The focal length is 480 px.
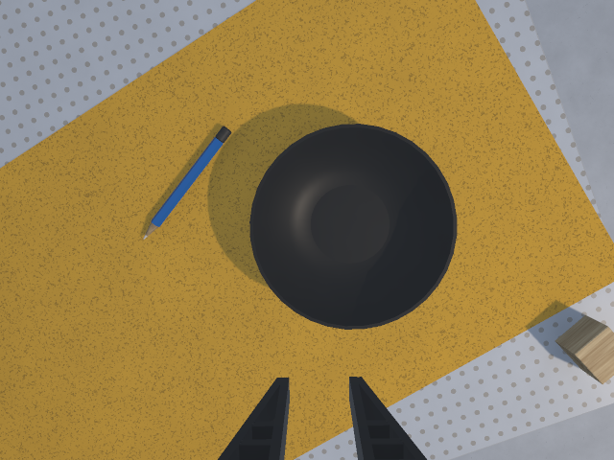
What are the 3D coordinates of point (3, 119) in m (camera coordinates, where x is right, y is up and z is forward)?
(-0.292, 0.107, 0.457)

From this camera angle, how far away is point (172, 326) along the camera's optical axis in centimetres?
46.7

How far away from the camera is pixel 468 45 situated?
1.415 feet

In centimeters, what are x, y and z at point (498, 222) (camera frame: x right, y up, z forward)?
(17.9, 0.7, 44.4)

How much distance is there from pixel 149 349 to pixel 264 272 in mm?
158

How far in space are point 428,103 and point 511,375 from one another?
0.271m

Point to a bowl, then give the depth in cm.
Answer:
[353,226], 44.7 cm

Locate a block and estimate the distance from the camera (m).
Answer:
[590, 348], 0.414 m

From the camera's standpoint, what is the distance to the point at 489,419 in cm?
46.2

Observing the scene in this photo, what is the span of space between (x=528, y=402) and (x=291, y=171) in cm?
31.8

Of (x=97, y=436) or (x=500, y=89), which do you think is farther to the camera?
(x=97, y=436)

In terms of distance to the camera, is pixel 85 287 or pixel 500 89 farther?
pixel 85 287

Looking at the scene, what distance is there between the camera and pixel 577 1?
101.2 centimetres

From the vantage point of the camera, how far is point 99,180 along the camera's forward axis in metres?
0.458

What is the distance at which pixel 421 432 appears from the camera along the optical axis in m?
0.466

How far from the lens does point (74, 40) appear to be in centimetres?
44.8

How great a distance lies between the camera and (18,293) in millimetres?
471

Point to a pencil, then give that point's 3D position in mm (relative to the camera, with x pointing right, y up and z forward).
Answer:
[188, 179], at (-111, 47, 444)

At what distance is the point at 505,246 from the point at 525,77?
156mm
